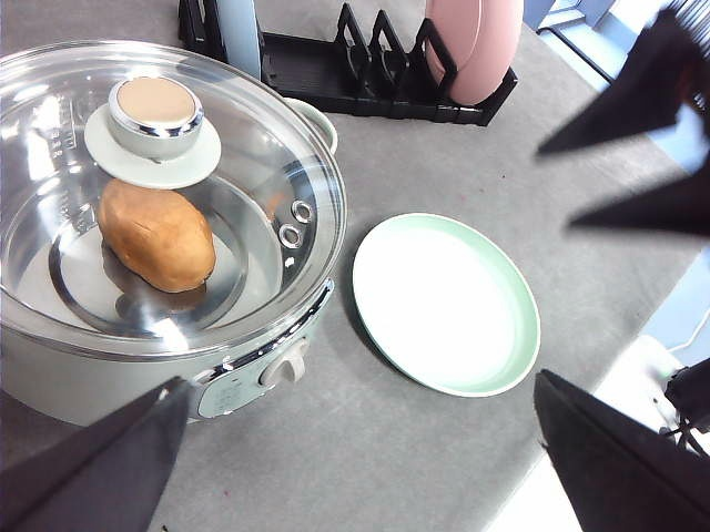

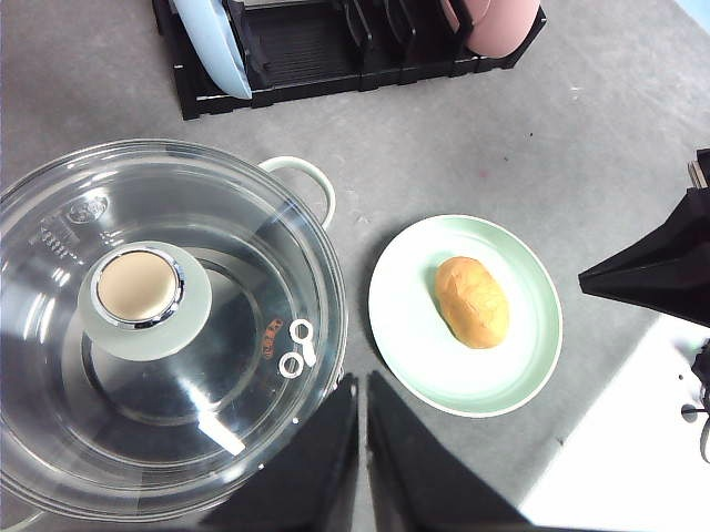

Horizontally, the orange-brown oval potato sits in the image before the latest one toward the left.
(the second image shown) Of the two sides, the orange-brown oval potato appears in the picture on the right.
